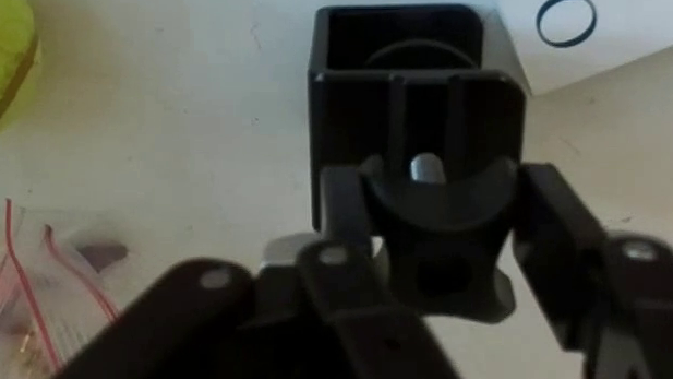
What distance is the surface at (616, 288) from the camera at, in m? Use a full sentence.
From where the picture was taken, the surface at (616, 288) is about 0.12 m away.
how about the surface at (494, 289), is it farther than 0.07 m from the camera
Yep
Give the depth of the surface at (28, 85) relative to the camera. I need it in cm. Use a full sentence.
The surface at (28, 85) sits 23 cm from the camera.
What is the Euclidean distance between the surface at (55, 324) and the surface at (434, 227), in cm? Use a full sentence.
Between the surface at (55, 324) and the surface at (434, 227), the distance is 20 cm.
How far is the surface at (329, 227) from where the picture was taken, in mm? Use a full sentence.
From where the picture was taken, the surface at (329, 227) is about 144 mm away.
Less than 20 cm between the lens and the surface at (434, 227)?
Yep
